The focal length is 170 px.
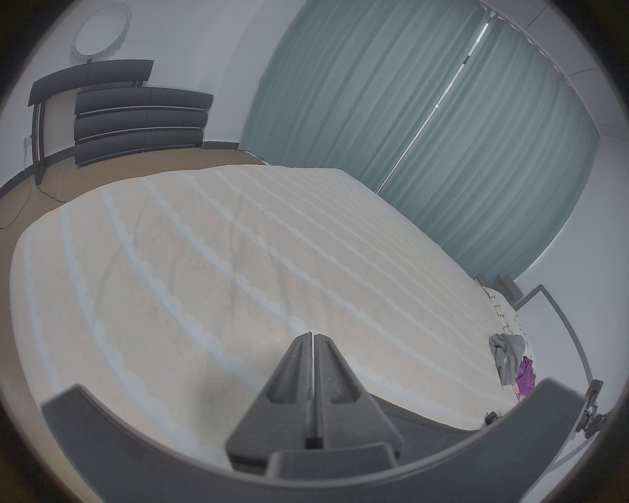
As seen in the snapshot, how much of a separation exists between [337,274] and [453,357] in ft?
1.098

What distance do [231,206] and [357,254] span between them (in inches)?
10.82

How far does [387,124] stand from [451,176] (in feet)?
2.161

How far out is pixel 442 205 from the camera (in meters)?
1.188

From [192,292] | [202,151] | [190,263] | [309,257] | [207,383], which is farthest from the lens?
[202,151]

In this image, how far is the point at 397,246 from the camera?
54.3 centimetres

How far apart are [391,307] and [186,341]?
1.023 feet

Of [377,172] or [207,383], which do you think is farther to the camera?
[377,172]

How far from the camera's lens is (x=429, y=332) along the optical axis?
0.966 ft

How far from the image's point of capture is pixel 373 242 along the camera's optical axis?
0.457 metres

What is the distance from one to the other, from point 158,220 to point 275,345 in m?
0.227

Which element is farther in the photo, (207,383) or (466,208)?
(466,208)

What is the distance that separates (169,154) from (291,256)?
1.748 m

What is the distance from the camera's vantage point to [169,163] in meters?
1.013

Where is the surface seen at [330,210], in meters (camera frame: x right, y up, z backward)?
(0.045, 0.116, -0.474)

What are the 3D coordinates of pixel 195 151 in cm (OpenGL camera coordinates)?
(-118.9, 100.7, -133.5)

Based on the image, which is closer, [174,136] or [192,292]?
[192,292]

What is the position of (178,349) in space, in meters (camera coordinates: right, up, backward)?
(-0.119, -0.086, -0.111)

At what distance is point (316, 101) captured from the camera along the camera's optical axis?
4.067 feet

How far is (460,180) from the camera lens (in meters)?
1.034

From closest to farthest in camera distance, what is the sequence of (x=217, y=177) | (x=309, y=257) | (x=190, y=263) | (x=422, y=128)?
(x=190, y=263)
(x=309, y=257)
(x=217, y=177)
(x=422, y=128)

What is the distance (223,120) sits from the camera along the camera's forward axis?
4.510ft

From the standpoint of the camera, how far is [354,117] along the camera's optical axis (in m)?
1.183
